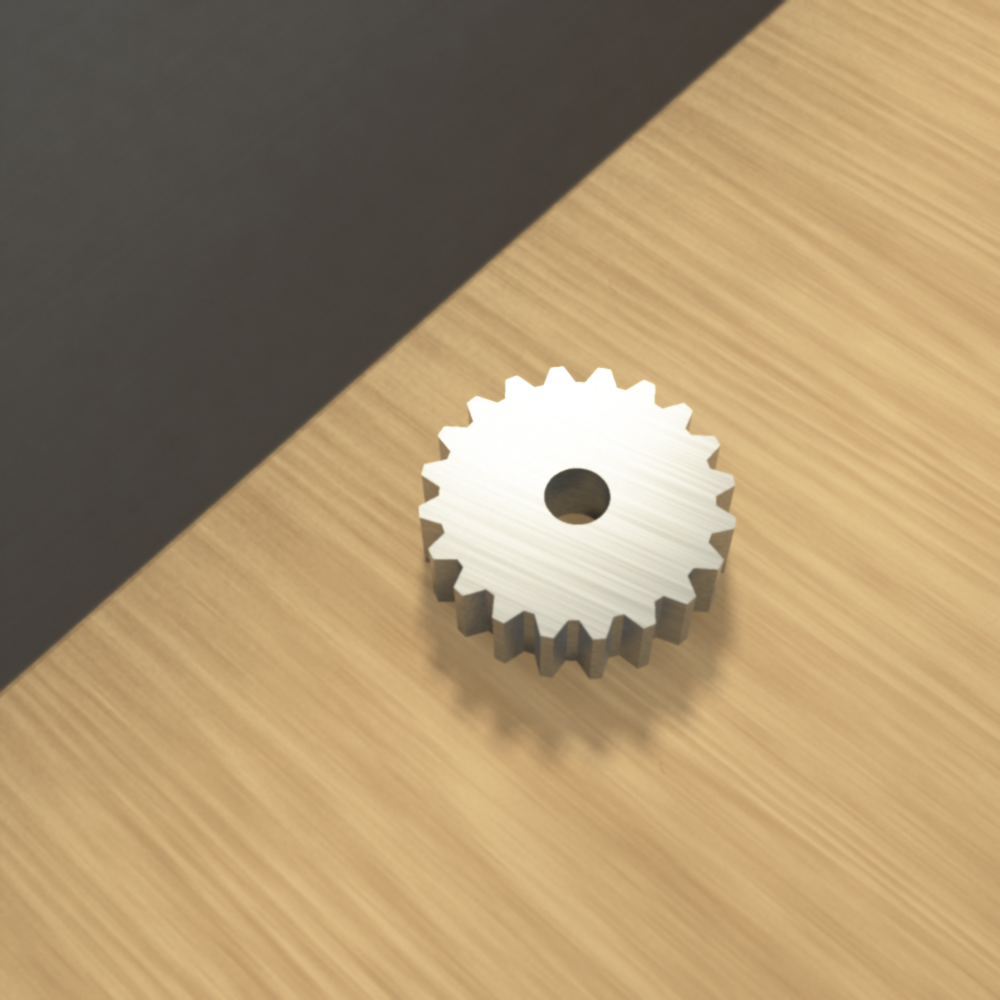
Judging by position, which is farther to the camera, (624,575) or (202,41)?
(202,41)

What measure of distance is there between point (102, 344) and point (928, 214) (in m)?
0.276

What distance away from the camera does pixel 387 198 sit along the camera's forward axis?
1.832 feet

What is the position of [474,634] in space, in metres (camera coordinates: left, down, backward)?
(0.004, 0.024, -0.260)

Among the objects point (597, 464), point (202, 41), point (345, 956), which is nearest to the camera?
point (345, 956)

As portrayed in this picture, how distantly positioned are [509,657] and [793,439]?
0.071 meters

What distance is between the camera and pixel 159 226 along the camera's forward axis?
0.465 meters

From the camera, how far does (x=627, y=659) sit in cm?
25.7

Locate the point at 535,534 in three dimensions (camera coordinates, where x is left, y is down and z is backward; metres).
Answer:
(-0.006, 0.006, -0.252)

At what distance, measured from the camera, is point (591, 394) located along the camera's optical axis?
26.7 cm

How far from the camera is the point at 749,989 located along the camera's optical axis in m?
0.229

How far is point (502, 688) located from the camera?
0.837 ft

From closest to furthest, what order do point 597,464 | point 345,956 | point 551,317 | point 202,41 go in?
point 345,956
point 597,464
point 551,317
point 202,41

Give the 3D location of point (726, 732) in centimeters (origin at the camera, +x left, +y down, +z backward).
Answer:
(-3.8, 3.9, -25.0)

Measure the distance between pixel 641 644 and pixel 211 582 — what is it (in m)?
0.079

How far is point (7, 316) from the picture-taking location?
0.436 meters

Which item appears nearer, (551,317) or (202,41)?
(551,317)

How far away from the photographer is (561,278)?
0.301m

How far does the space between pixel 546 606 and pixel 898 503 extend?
2.89 inches

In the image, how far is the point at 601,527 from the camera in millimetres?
253

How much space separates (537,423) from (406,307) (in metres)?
0.364

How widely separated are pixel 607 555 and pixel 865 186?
0.115 metres
